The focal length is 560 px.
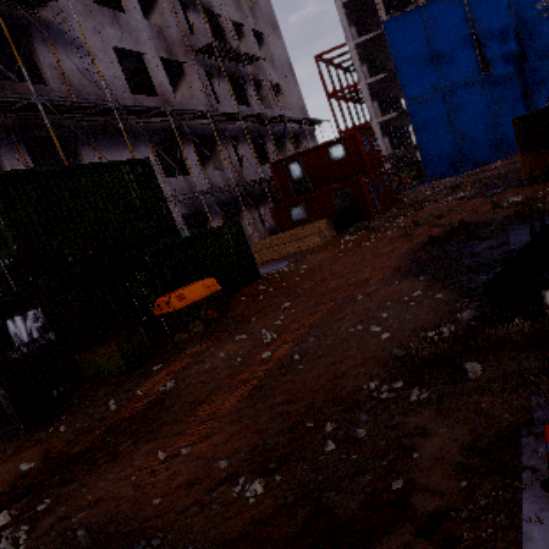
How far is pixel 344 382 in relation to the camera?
7.76 m

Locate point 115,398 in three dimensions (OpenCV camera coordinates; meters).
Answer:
(-3.21, 2.64, 12.13)

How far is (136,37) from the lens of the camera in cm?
3116

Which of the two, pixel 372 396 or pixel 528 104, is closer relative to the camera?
pixel 372 396

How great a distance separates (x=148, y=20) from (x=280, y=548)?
36.3 metres

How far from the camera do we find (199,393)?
9.99 m

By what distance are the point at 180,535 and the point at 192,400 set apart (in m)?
4.48

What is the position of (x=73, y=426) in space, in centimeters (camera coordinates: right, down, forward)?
(-373, 295, 1115)

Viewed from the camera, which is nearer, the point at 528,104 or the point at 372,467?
the point at 372,467

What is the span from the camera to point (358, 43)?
61385 mm

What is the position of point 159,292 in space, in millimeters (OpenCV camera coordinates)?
(-3292, 660, 17563)

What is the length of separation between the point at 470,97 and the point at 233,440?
5656 centimetres

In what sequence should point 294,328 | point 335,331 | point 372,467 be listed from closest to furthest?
1. point 372,467
2. point 335,331
3. point 294,328

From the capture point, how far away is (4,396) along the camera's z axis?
38.4 ft

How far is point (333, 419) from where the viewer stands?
662 cm

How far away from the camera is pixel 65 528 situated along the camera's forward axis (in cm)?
656

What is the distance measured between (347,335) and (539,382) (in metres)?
4.94

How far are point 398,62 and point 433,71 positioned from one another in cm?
366

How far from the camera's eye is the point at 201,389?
10153 mm

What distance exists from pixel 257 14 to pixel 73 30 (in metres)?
25.5

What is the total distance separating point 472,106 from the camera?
2215 inches

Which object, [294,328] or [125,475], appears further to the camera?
[294,328]

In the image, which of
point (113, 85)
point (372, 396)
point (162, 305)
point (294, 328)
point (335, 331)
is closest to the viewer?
point (372, 396)
